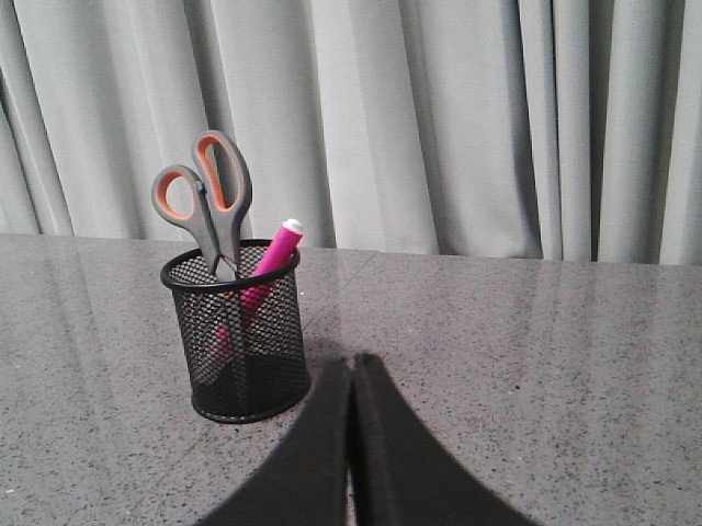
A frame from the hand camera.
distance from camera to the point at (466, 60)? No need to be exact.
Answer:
about 57 cm
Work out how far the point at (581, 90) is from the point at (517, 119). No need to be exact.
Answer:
about 7 cm
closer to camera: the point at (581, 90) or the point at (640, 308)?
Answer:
the point at (640, 308)
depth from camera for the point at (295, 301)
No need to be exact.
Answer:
about 36 cm
